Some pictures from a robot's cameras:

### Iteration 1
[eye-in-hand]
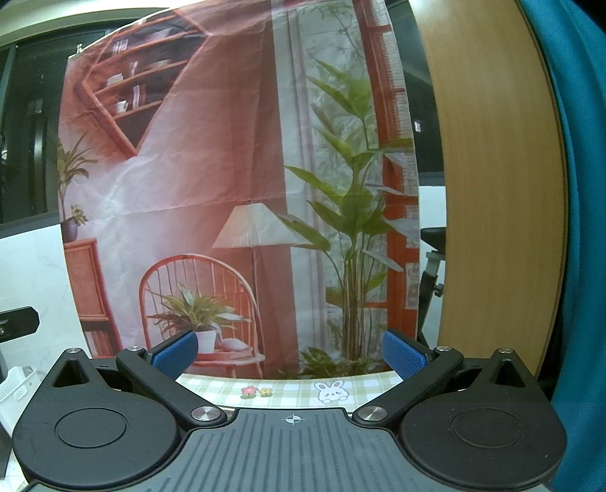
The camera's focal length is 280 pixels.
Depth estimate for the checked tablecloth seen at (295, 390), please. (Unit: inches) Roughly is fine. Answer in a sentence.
The checked tablecloth seen at (295, 390) is at a depth of 25 inches.

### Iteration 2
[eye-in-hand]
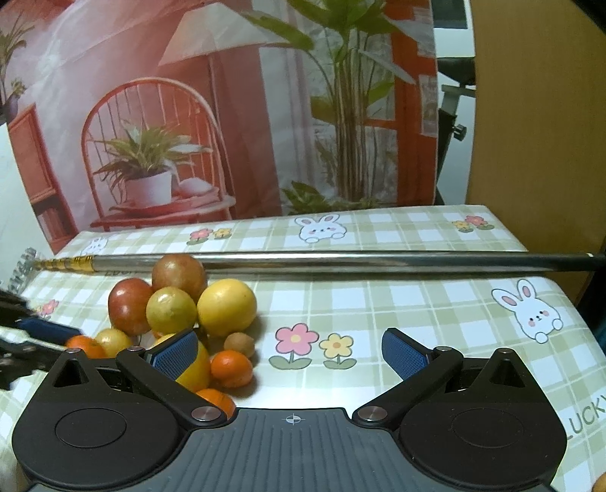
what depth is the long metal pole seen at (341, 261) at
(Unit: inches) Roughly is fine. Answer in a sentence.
The long metal pole seen at (341, 261) sits 12 inches from the camera.
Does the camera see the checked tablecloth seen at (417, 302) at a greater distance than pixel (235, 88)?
no

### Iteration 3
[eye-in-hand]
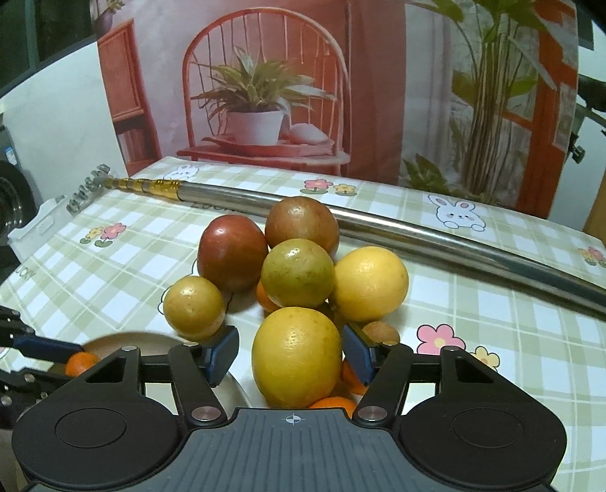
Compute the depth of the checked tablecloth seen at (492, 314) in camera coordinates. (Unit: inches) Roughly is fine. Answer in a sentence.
The depth of the checked tablecloth seen at (492, 314) is 8 inches.
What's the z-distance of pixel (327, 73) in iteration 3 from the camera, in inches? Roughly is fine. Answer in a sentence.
The camera is separated from pixel (327, 73) in iteration 3 by 18 inches.
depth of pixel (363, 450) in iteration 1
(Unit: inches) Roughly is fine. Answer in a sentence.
Pixel (363, 450) in iteration 1 appears at a camera distance of 2 inches.

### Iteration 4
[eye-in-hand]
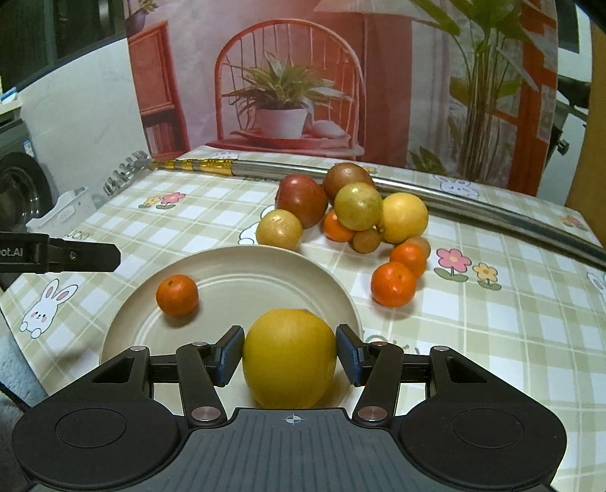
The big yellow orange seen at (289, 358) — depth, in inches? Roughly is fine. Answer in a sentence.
Measured from the camera, the big yellow orange seen at (289, 358) is 5 inches away.
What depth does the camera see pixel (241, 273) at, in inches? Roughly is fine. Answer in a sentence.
From the viewpoint of this photo, pixel (241, 273) is 10 inches away.

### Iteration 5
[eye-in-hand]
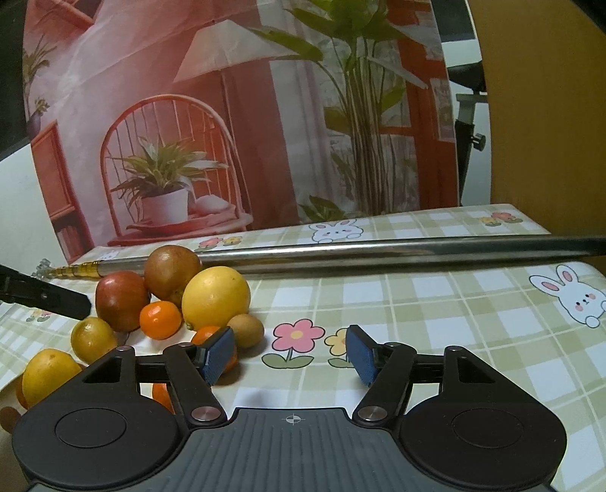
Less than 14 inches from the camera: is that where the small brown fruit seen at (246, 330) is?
yes
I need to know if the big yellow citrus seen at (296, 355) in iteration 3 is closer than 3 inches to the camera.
no

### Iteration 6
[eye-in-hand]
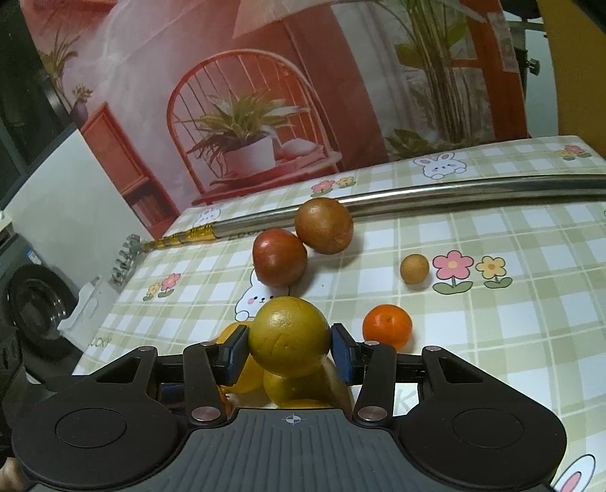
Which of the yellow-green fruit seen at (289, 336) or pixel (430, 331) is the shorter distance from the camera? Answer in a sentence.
The yellow-green fruit seen at (289, 336) and pixel (430, 331) differ in depth, and the closer of them is the yellow-green fruit seen at (289, 336).
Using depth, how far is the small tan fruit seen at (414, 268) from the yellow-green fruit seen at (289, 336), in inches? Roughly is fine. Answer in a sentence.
The estimated distance from the yellow-green fruit seen at (289, 336) to the small tan fruit seen at (414, 268) is 6 inches.
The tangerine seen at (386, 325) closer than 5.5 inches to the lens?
no
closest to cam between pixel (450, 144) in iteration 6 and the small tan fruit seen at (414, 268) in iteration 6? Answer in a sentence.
Of pixel (450, 144) in iteration 6 and the small tan fruit seen at (414, 268) in iteration 6, the one in front from the camera's view is the small tan fruit seen at (414, 268) in iteration 6.
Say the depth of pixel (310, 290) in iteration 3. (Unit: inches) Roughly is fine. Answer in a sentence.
Measured from the camera, pixel (310, 290) in iteration 3 is 7 inches away.
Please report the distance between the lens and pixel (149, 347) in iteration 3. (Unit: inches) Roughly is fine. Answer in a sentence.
Pixel (149, 347) in iteration 3 sits 7 inches from the camera.
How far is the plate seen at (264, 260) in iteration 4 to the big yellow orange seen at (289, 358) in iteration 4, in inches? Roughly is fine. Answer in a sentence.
Going straight from the plate seen at (264, 260) in iteration 4 to the big yellow orange seen at (289, 358) in iteration 4 covers 6 inches.
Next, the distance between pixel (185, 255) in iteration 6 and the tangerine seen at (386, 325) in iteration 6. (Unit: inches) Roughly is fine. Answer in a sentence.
As the crow flies, pixel (185, 255) in iteration 6 to the tangerine seen at (386, 325) in iteration 6 is 16 inches.
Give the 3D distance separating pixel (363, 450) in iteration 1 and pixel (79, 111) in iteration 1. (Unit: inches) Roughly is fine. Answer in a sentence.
The segment joining pixel (363, 450) in iteration 1 and pixel (79, 111) in iteration 1 has a length of 47 inches.
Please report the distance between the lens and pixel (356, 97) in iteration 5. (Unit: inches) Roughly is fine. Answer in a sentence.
The range from the camera to pixel (356, 97) in iteration 5 is 20 inches.
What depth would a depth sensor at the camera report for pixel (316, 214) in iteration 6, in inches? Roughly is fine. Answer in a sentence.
Pixel (316, 214) in iteration 6 sits 12 inches from the camera.
